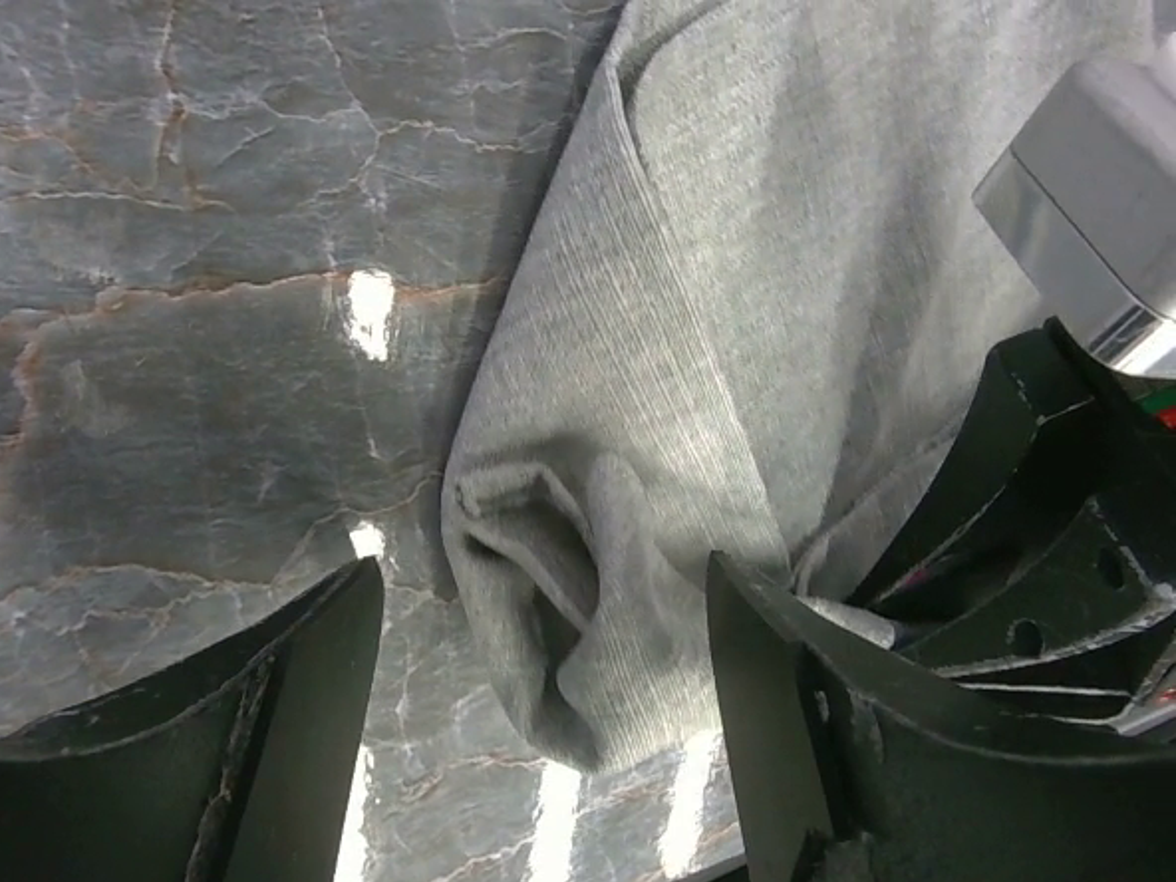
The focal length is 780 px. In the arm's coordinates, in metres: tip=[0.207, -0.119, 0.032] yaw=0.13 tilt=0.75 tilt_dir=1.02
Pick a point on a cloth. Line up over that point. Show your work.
Cloth: pixel (763, 293)
Where the gripper would land: (502, 546)
Offset right in the image: about 0.078 m
Offset up in the image: about 0.047 m
Image right, in the arm's axes = (cos(yaw), sin(yaw)) = (cos(0.13), sin(0.13)) = (0.992, 0.130)
Image up, in the arm's axes = (-sin(yaw), cos(yaw)) = (-0.130, 0.992)
Move = offset right * image right + offset up * image up = 0.078 * (0.992, 0.130) + 0.047 * (-0.130, 0.992) = (0.071, 0.057) m
New position = tip + move = (0.207, -0.119) + (0.071, 0.057) = (0.278, -0.062) m
Distance to move = sqrt(0.071^2 + 0.057^2) = 0.091 m
Already lined up (within 0.02 m)? 0.091 >= 0.02, so no
